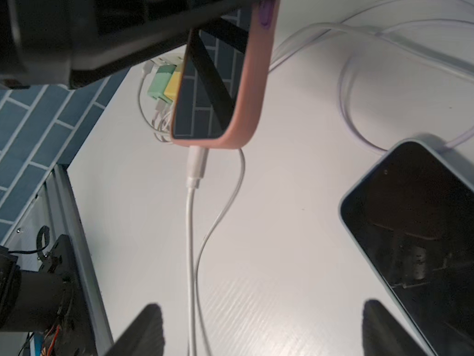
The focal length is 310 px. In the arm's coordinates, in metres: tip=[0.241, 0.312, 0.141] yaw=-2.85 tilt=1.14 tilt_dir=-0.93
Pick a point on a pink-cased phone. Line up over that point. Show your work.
Pink-cased phone: at (255, 74)
Spot straight below the gripper: (384, 330)
Gap right in the picture ≈ 0.008 m, ignoring height (the point only appears left of the landing spot because of the viewpoint)
Gap up in the picture ≈ 0.077 m
Picture right, in the arm's axes = (cos(yaw), sin(yaw)) = (cos(-2.85), sin(-2.85)) = (-0.958, -0.287)
Picture up, in the arm's axes = (-sin(yaw), cos(yaw)) = (0.287, -0.958)
Move = gap right × picture right + gap up × picture up = 0.008 × (-0.958, -0.287) + 0.077 × (0.287, -0.958) = (0.014, -0.076) m
New position = tip + move = (0.241, 0.312) + (0.014, -0.076) = (0.255, 0.236) m
Length of the move = √(0.014² + (-0.076)²) = 0.077 m
Lined up before moving (within 0.02 m)? 0.077 ≥ 0.02, so no
